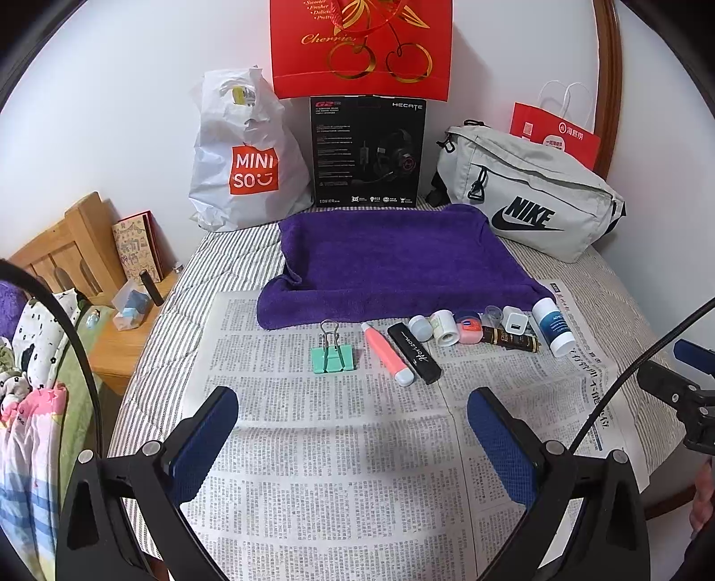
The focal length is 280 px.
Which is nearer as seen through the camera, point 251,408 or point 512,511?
point 512,511

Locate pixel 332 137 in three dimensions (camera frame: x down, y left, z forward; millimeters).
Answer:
(-316, 38, 429)

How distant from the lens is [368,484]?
191 mm

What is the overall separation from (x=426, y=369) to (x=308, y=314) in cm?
14.5

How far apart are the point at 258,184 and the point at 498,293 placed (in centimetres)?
40.4

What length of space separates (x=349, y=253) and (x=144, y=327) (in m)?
0.548

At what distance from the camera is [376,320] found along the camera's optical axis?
1.072 ft

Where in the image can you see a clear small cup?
(493, 315)

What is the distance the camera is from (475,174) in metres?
0.423

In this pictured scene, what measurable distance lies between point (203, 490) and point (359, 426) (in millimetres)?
159

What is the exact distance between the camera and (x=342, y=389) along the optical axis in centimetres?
26.3

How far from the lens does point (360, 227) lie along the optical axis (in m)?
0.452

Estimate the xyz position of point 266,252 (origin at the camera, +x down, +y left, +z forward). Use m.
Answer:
(-0.097, 0.145, 0.432)

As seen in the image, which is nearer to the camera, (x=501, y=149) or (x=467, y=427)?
(x=467, y=427)

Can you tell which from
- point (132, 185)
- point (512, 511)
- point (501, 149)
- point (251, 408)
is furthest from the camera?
point (132, 185)

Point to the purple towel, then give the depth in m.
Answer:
(393, 264), 0.395 m

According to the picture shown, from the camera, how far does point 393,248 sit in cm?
42.4

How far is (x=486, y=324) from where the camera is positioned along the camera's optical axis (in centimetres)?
32.0

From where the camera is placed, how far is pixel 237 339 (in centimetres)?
30.5
